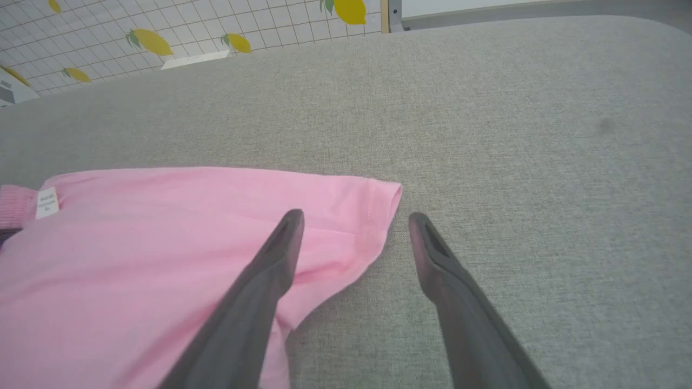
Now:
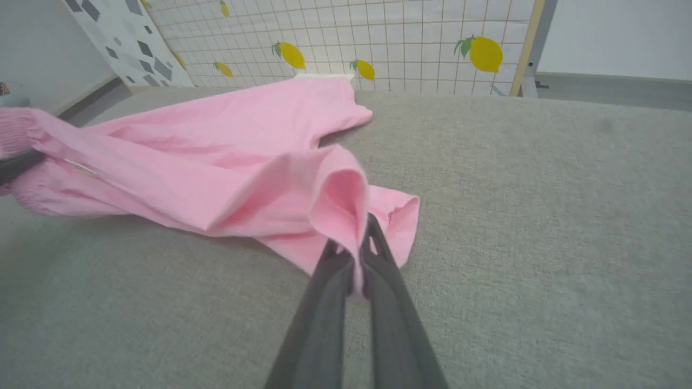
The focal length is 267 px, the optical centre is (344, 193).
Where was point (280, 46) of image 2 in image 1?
[135, 34]
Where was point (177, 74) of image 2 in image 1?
[19, 93]
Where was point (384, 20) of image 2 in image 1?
out of view
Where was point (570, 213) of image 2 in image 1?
[394, 118]
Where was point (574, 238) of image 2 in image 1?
[397, 136]
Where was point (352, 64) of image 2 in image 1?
[223, 38]
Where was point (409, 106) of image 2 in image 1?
[261, 62]
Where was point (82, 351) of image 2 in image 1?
out of view
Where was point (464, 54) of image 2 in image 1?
[330, 10]
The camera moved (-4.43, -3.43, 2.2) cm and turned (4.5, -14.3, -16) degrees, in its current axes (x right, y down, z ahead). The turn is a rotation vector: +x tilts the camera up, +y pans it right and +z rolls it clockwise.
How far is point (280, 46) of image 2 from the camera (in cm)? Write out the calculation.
Same point in image 1: (135, 34)
Lens distortion: too large to triangulate
Depth by eye ≈ 79.8 cm
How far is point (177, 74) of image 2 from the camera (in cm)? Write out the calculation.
Same point in image 1: (19, 93)
Lens distortion: too large to triangulate
Depth by eye ≈ 107.2 cm
